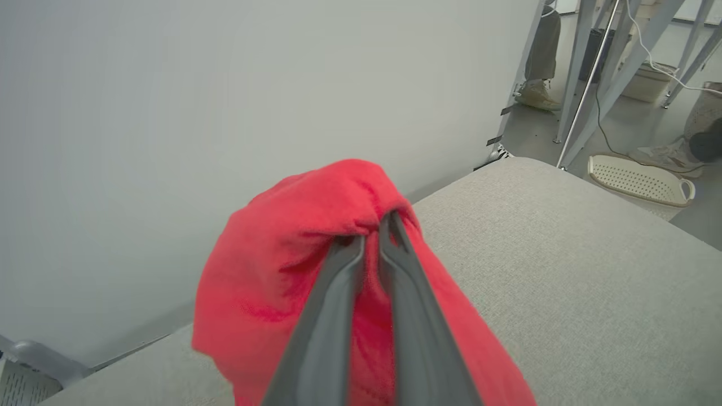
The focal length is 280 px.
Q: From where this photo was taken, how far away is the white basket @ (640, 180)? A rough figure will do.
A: Approx. 99 cm
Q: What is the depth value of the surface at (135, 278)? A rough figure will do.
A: Approx. 48 cm
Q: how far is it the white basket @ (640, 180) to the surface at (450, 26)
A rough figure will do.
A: Approx. 105 cm
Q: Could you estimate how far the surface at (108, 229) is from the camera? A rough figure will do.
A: Approx. 42 cm
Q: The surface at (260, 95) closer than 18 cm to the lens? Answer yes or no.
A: No
